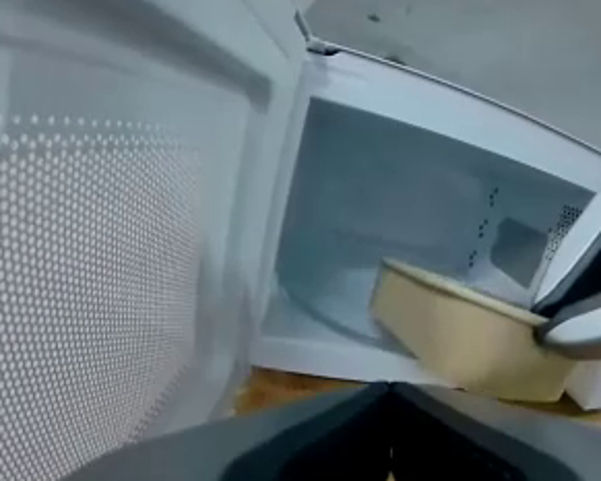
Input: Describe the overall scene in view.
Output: An open white microwave sits on a brownish surface, with its door swung out to the left. A cream-colored container is held at the opening by a gripper on the right. Dark and gray gripper parts also show along the bottom edge.
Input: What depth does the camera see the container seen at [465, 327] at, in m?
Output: Around 0.124 m
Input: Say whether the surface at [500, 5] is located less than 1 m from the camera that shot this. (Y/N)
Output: N
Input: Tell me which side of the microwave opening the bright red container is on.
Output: The container is cream-colored, not bright red, and it is on the right side of the opening.
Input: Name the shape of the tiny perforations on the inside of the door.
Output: Round dots
